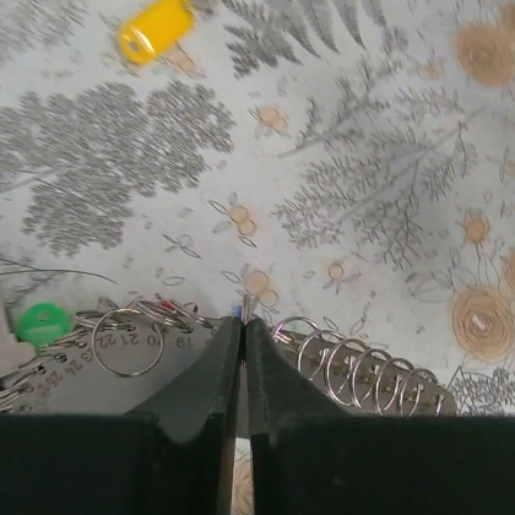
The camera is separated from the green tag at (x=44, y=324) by 21cm.
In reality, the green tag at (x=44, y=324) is 2cm wide.
